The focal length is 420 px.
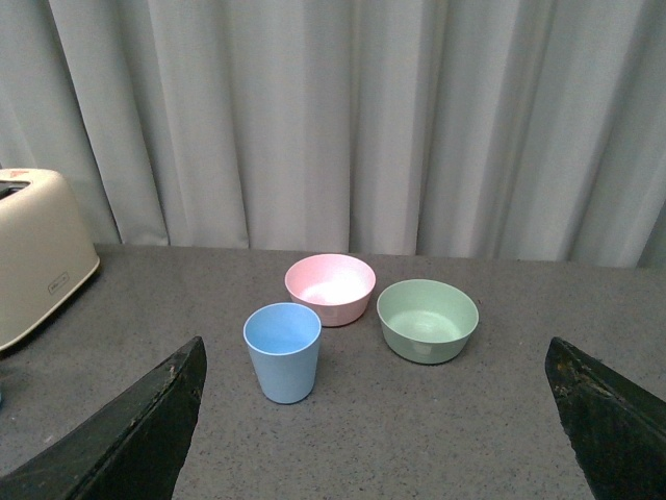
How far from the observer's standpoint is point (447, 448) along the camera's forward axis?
0.384 meters

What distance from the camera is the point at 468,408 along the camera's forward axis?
0.424m

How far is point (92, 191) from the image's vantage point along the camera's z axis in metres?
0.669

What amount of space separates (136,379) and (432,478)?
0.327 metres

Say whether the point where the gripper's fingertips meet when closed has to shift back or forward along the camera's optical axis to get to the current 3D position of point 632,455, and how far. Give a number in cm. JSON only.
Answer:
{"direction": "back", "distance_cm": 2.6}

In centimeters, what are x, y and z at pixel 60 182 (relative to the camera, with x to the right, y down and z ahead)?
(-36.9, -9.8, 55.6)

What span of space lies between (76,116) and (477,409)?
0.667 metres

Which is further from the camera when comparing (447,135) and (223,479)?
(447,135)

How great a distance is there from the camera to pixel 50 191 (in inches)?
21.13

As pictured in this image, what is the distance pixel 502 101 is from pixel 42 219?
629 millimetres

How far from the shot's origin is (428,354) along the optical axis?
1.515 ft

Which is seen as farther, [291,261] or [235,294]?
[291,261]

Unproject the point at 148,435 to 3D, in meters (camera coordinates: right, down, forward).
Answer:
(-0.033, 0.033, 0.074)

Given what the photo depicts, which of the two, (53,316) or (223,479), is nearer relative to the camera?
(223,479)

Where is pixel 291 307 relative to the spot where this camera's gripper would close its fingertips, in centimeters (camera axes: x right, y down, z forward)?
(-5.3, 3.4, 34.4)

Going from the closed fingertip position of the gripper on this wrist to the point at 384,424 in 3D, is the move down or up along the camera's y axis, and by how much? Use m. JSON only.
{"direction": "down", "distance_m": 0.145}

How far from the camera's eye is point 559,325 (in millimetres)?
536

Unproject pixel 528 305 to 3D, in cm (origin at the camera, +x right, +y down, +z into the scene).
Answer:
(27.1, 7.1, 57.4)

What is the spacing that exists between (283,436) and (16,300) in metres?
0.364

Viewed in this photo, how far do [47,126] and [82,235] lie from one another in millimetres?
170

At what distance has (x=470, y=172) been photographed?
63.6 centimetres

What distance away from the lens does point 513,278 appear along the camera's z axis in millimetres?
636

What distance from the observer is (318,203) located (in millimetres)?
653

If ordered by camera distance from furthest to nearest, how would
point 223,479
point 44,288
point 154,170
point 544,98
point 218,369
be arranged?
1. point 154,170
2. point 544,98
3. point 44,288
4. point 218,369
5. point 223,479

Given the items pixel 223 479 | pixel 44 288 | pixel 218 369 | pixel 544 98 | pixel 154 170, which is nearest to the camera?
pixel 223 479

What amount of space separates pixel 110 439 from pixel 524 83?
0.666 m

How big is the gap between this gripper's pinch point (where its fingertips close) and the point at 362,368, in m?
0.388
